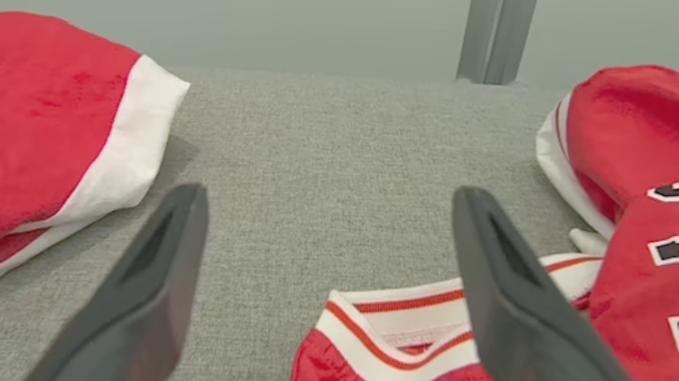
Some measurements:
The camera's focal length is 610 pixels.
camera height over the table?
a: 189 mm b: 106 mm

a

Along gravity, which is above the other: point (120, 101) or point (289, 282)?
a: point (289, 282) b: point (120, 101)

b

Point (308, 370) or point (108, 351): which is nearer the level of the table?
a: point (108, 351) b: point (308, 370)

b

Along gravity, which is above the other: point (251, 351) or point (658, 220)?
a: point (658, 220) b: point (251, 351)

a

